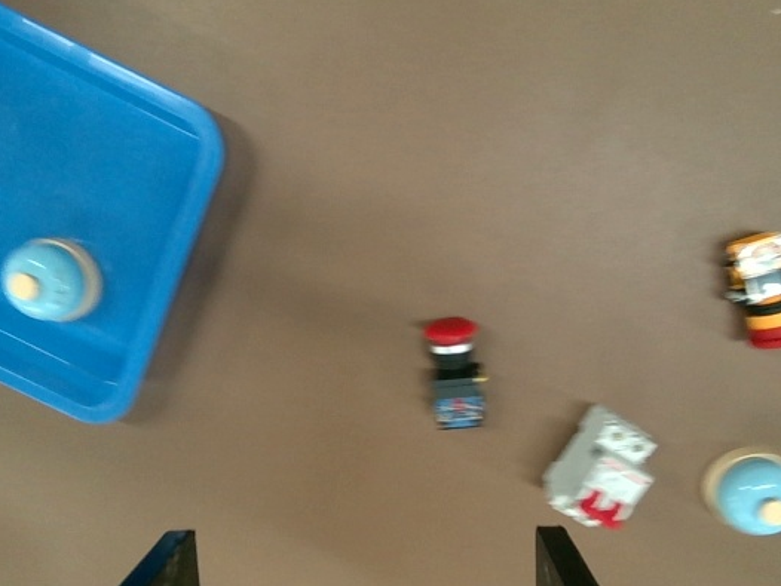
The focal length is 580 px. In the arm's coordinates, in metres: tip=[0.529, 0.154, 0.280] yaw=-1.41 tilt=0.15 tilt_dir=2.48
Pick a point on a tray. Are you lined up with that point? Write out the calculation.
Tray: at (52, 141)
Going straight down, the gripper lands at: (425, 332)
Offset right in the picture ≈ -0.282 m
Offset up in the picture ≈ 0.141 m
Picture right, in the arm's axes = (cos(yaw), sin(yaw)) = (cos(-1.41), sin(-1.41)) = (0.160, -0.987)
Picture up, in the arm's axes = (-sin(yaw), cos(yaw)) = (0.987, 0.160)
Move = offset right × picture right + offset up × picture up = -0.282 × (0.160, -0.987) + 0.141 × (0.987, 0.160) = (0.094, 0.301) m
Goal = tip + move = (0.529, 0.154) + (0.094, 0.301) = (0.623, 0.455) m
Length of the move = √(0.094² + 0.301²) = 0.315 m
Lined up (within 0.02 m)? 0.315 ≥ 0.02, so no
